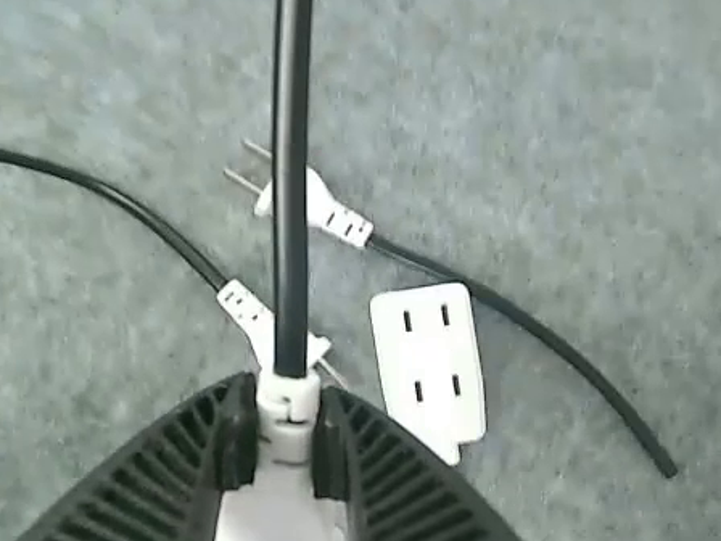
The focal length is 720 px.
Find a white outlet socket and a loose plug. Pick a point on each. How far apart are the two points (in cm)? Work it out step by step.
White outlet socket: pixel (427, 366), depth: about 22.5 cm
Loose plug: pixel (237, 301), depth: about 23.8 cm
Difference across the image: about 6.4 cm
Depth difference = 23.8 - 22.5 = 1.3 cm
Total distance = sqrt(difference across the image^2 + depth difference^2) = sqrt(6.4^2 + 1.3^2) = 6.5 cm
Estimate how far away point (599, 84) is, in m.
0.260
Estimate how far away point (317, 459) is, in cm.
12.2
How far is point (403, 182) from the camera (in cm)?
25.4
